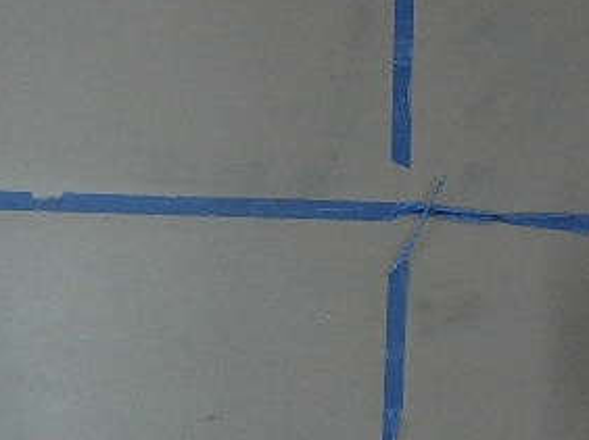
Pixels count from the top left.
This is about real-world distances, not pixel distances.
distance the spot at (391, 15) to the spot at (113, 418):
25.2 centimeters
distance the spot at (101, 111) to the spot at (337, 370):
18.0 centimeters
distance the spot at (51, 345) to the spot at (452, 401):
20.8 centimeters
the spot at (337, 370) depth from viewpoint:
50.9 centimeters
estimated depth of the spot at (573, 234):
50.5 centimeters
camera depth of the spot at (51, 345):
50.5 centimeters
